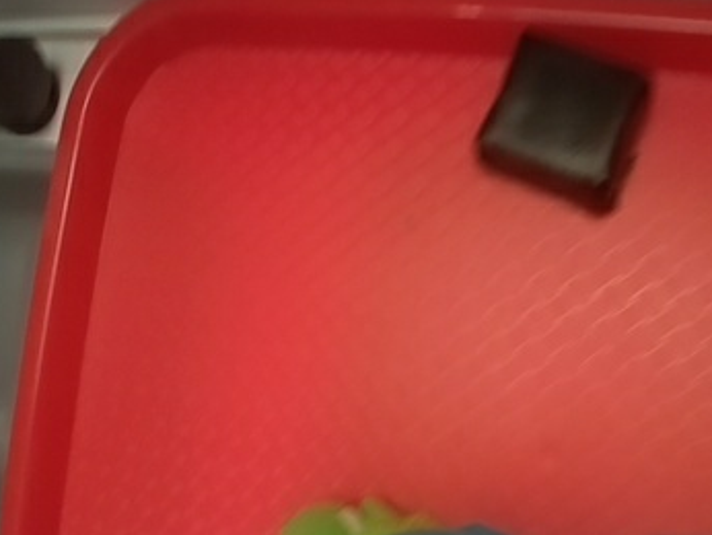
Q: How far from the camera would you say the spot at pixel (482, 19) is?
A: About 237 millimetres.
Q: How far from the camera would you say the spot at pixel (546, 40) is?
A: About 222 millimetres.
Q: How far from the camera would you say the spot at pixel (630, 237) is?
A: About 221 millimetres.
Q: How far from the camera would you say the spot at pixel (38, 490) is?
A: About 272 millimetres.
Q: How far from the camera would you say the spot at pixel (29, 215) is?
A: About 324 millimetres.
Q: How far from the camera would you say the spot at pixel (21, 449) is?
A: About 272 millimetres.
